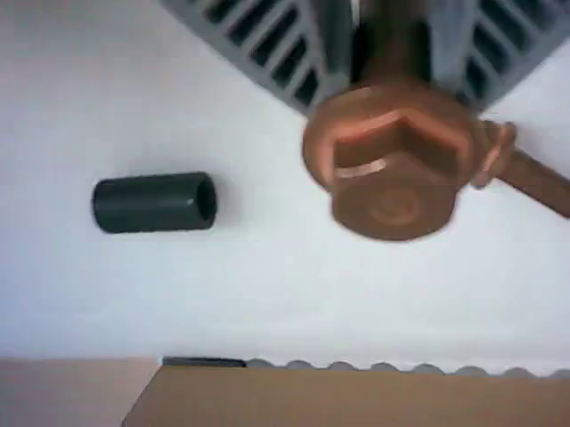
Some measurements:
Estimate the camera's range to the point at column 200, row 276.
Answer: About 27.0 cm from the camera.
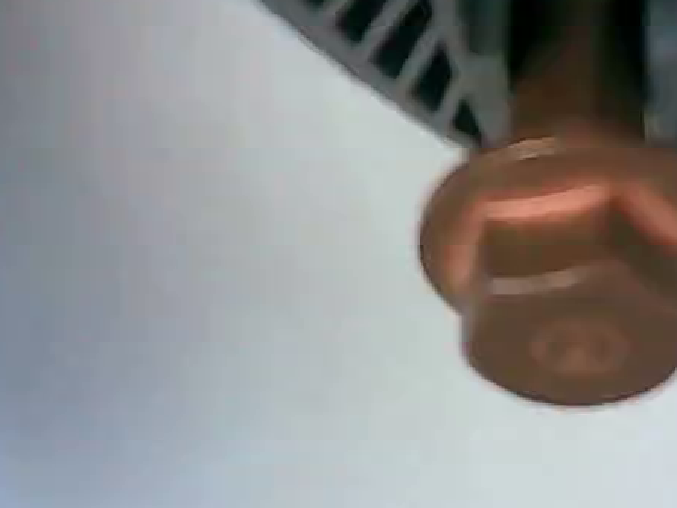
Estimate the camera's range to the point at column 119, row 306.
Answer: About 29.6 cm from the camera.
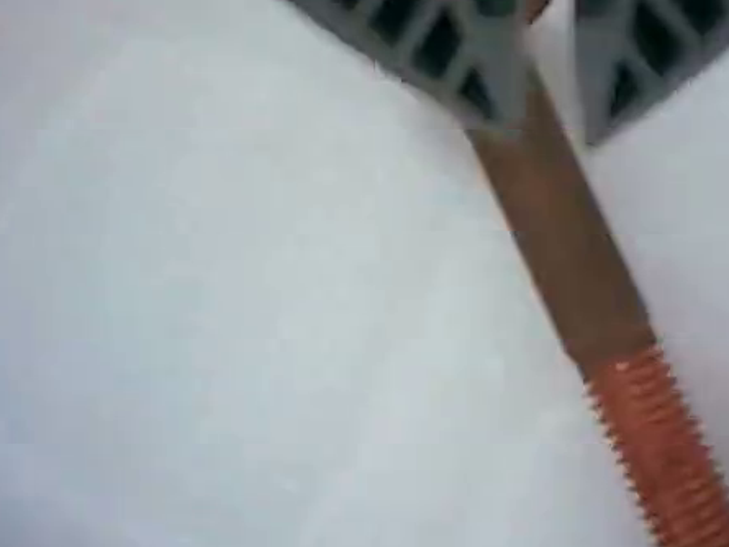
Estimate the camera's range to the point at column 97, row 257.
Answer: About 18.3 cm from the camera.
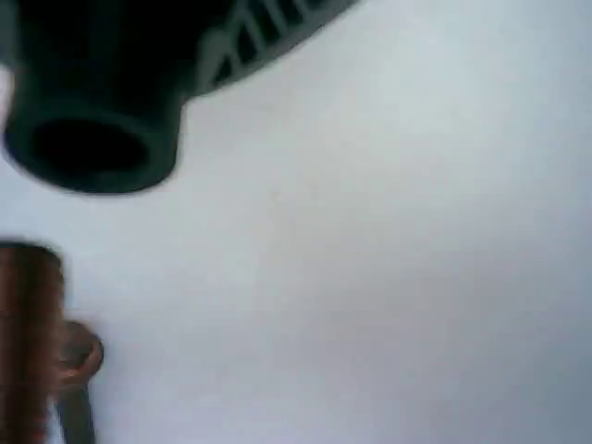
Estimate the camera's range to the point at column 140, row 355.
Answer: About 19.6 cm from the camera.
